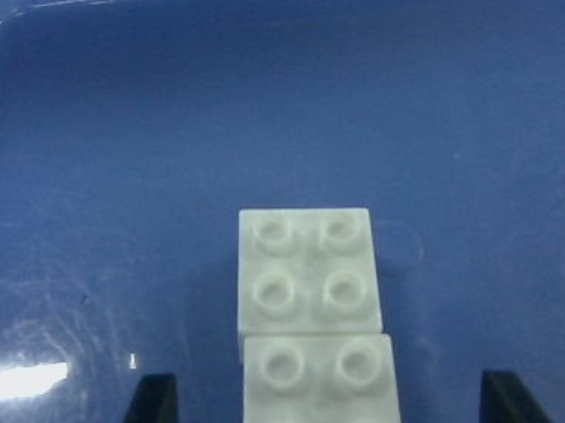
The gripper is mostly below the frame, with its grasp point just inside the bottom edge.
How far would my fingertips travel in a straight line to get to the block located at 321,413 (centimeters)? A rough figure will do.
2
